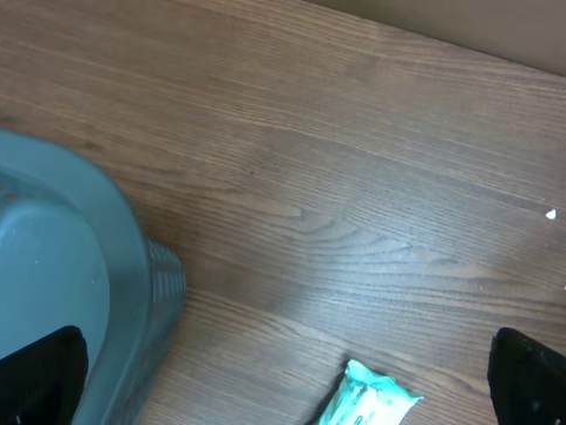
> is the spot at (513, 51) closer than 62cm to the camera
yes
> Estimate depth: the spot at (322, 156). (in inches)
About 18.0in.
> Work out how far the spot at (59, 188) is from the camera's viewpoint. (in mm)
The camera is 175mm from the spot at (59, 188).
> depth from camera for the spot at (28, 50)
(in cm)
I'd say 48.0cm.
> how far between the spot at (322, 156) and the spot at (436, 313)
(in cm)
Somewhere around 22.2cm.
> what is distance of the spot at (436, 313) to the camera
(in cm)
The depth is 43.1cm.
